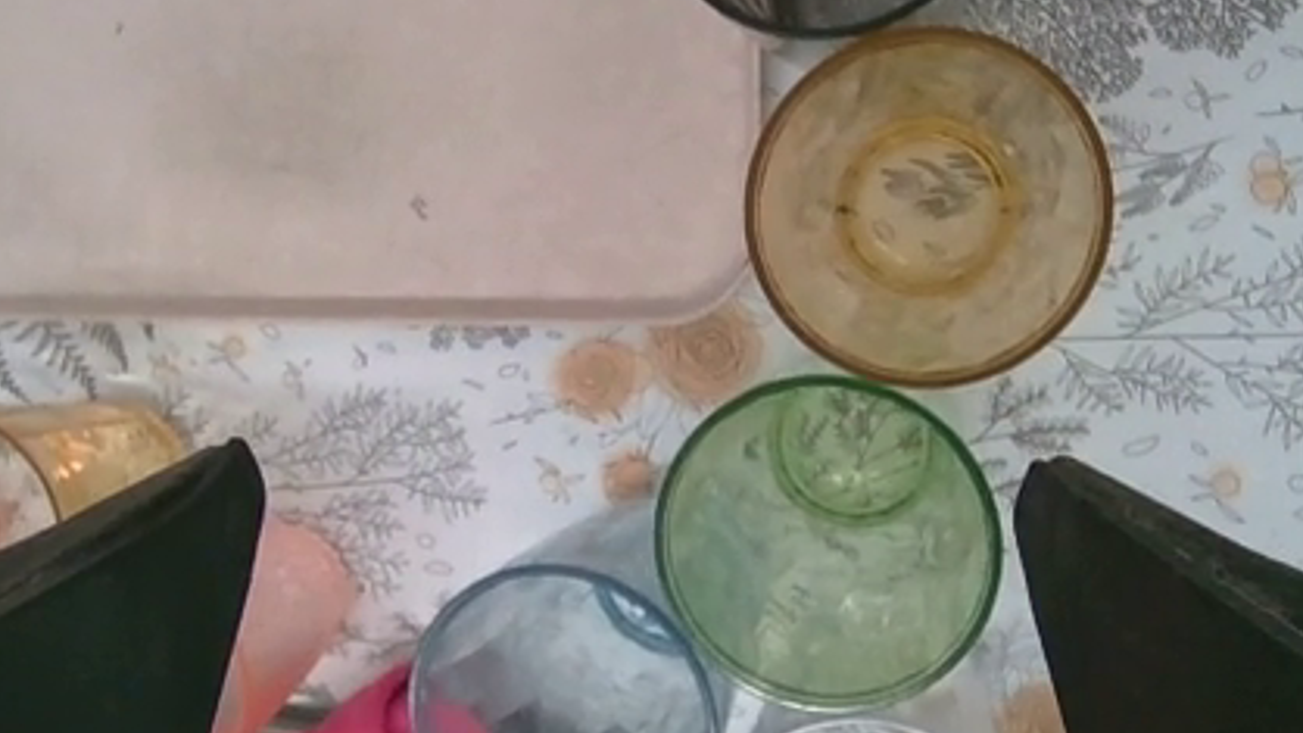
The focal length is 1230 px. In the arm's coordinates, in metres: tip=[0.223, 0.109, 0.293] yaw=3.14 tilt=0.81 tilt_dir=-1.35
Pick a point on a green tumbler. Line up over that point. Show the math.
Green tumbler: pixel (827, 534)
Spot straight below the gripper: (834, 310)
Offset right in the picture ~ 0.010 m
Offset up in the picture ~ -0.046 m
Picture right, in the arm's axes = (cos(yaw), sin(yaw)) = (cos(3.14), sin(3.14)) = (-1.000, 0.002)
Picture up, in the arm's axes = (-sin(yaw), cos(yaw)) = (-0.002, -1.000)
Move = offset right * picture right + offset up * picture up = 0.010 * (-1.000, 0.002) + (-0.046) * (-0.002, -1.000) = (-0.010, 0.046) m
Goal = tip + move = (0.223, 0.109) + (-0.010, 0.046) = (0.213, 0.155) m
Distance to move = sqrt((-0.010)**2 + 0.046**2) = 0.047 m
Lined up before moving (within 0.02 m)? 0.047 >= 0.02, so no
